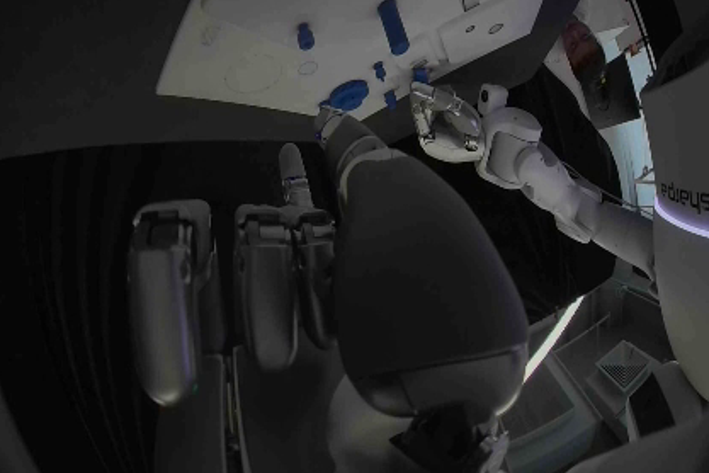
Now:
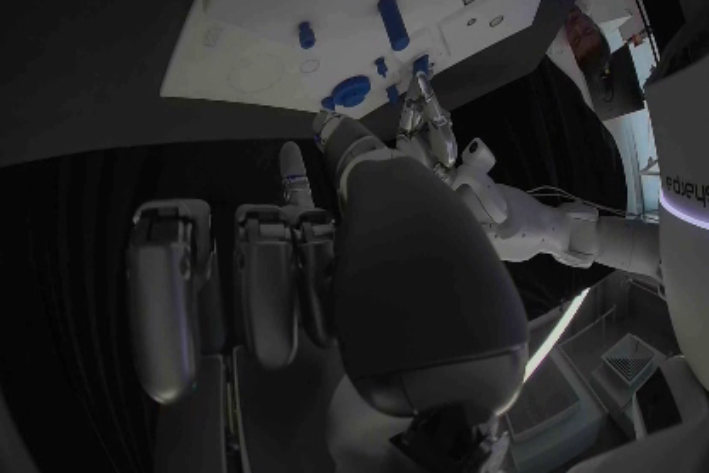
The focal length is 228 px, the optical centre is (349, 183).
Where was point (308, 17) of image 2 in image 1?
[307, 19]
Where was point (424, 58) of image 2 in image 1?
[422, 64]
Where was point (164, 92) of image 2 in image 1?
[160, 90]
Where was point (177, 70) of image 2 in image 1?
[174, 68]
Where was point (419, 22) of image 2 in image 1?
[418, 27]
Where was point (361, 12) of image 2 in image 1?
[361, 15]
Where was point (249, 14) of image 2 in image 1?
[247, 13]
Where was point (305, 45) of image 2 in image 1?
[303, 46]
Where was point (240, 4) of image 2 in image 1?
[239, 3]
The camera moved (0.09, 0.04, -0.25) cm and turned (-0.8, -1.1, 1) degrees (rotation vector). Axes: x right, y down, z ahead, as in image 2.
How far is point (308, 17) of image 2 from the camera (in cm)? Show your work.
In image 1: (307, 19)
Lens distortion: too large to triangulate
Depth by eye ≈ 16.1 cm
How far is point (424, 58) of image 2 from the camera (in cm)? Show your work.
In image 1: (422, 64)
Lens distortion: too large to triangulate
Depth by eye ≈ 30.0 cm
